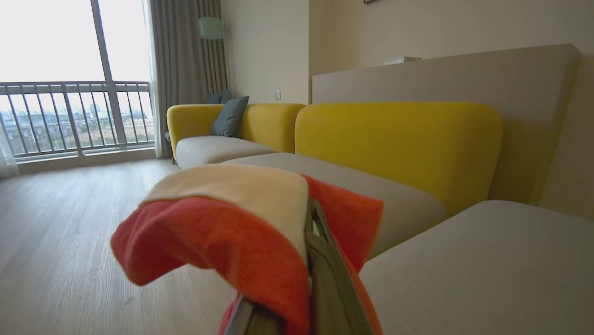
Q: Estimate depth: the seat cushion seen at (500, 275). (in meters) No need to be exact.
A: 0.44 meters
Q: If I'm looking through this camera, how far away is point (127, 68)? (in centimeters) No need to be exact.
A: 296 centimeters
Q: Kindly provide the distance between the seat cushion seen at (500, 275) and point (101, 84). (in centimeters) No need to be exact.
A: 381 centimeters
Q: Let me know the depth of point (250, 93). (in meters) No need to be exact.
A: 2.82 meters
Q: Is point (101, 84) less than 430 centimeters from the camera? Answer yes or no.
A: Yes
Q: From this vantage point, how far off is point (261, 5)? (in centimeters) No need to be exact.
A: 240 centimeters
